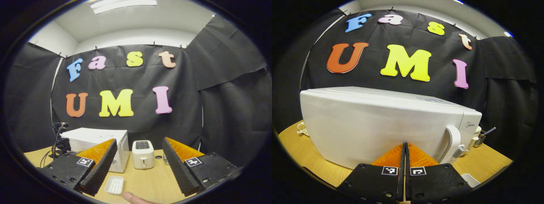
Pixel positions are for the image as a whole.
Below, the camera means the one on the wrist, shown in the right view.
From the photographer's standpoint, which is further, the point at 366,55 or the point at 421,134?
the point at 366,55

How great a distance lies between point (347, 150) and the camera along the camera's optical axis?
0.104 m

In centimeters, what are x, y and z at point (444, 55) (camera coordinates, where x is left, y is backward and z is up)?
(-29.5, -59.7, 42.7)

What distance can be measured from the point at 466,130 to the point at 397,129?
13.6 centimetres

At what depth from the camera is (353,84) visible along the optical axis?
1.616 feet

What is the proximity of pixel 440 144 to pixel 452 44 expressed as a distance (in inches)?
35.29

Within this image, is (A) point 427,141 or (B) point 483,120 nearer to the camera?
(A) point 427,141

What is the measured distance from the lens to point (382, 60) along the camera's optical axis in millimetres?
524

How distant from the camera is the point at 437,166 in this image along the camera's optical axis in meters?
0.060

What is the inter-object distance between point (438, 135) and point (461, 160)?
0.289 metres

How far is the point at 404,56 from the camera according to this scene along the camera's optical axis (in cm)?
55.2

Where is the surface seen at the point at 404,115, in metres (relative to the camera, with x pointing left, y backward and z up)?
(0.004, -0.110, -0.019)

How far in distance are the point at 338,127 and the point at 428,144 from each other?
0.457 ft

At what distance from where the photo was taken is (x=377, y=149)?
0.112 m

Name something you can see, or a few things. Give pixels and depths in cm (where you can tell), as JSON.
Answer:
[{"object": "pale wood-grain worktop", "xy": [309, 154]}, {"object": "curved white handle", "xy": [451, 141], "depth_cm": 10.8}, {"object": "microwave", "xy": [386, 124], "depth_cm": 10.8}]

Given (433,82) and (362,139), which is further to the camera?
(433,82)

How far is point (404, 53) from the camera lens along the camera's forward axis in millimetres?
549

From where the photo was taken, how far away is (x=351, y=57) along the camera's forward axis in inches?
18.04
